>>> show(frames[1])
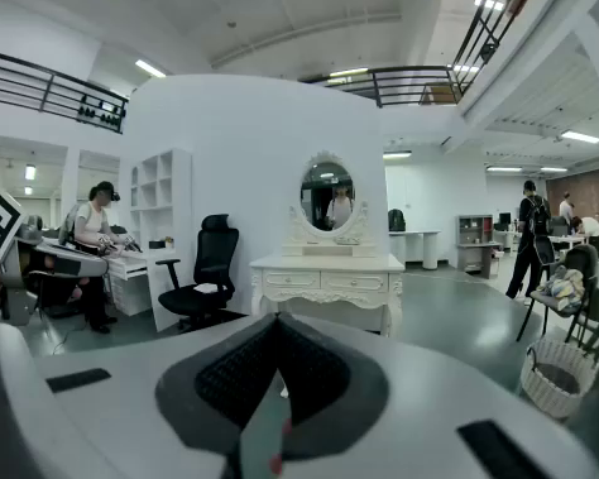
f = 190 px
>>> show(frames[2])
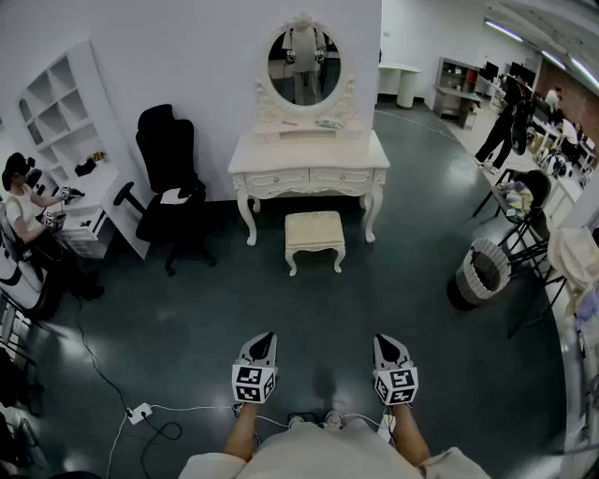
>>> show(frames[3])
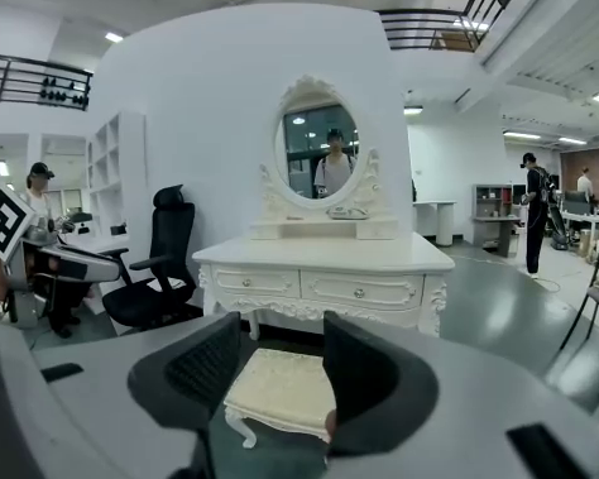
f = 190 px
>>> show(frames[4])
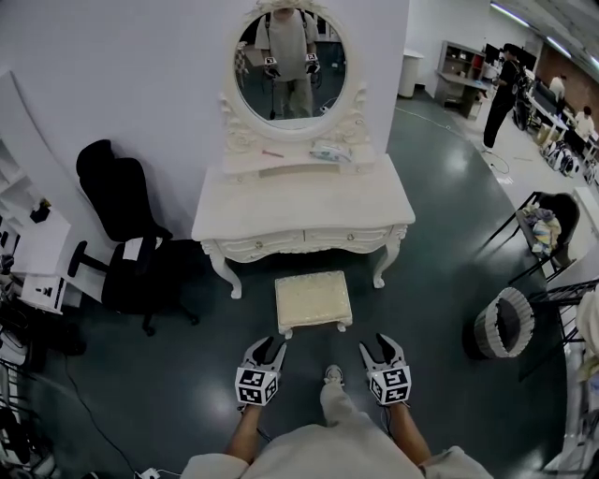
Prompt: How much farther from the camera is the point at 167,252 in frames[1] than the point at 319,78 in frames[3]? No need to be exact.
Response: 92 centimetres

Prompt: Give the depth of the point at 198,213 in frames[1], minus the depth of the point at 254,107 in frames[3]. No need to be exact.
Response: 95 centimetres

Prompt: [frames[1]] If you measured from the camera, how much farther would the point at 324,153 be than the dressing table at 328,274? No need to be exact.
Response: ~25 centimetres

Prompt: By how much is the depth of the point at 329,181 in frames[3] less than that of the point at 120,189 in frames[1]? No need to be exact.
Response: 133 centimetres

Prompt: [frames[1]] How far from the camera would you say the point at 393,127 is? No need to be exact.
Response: ~256 centimetres

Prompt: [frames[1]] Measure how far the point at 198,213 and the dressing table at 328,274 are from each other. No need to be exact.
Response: ~152 centimetres

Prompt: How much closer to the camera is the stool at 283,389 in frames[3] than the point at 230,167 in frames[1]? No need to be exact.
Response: 119 centimetres

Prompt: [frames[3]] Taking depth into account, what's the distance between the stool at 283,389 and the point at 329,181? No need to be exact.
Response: ~88 centimetres

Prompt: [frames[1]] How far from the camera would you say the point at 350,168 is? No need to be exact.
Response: ~139 centimetres

